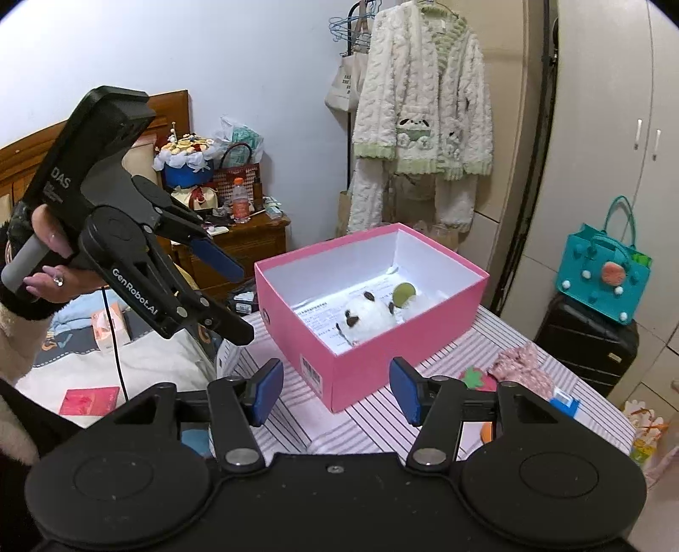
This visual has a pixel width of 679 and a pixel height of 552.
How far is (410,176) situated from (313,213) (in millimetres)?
552

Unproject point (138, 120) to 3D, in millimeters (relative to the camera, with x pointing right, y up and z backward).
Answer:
(-123, 110, -148)

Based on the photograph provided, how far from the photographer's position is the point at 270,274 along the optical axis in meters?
0.46

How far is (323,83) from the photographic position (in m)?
1.28

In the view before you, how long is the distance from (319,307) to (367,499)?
485 millimetres

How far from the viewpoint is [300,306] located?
521 millimetres

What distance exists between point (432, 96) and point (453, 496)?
1116mm

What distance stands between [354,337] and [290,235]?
133.8cm

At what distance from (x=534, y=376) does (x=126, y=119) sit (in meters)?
0.48

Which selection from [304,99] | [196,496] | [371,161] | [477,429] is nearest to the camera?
[196,496]

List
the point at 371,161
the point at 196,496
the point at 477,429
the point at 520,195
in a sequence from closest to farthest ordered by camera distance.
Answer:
the point at 196,496
the point at 477,429
the point at 371,161
the point at 520,195

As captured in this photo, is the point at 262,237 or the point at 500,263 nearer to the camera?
the point at 262,237

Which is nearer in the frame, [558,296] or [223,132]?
[558,296]

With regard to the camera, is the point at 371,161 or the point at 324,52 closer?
the point at 371,161

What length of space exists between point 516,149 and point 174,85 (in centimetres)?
141.2

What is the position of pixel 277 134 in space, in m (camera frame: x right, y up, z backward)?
(-0.273, 0.754, -1.340)

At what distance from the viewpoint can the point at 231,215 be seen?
116.1 cm

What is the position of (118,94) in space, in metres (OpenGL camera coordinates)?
(-0.121, 0.112, -0.118)

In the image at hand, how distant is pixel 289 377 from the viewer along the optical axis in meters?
0.41

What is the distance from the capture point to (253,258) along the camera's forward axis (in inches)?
48.23

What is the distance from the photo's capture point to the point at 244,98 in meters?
1.16

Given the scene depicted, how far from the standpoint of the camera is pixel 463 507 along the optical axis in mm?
41

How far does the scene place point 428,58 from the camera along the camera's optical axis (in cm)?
79.0
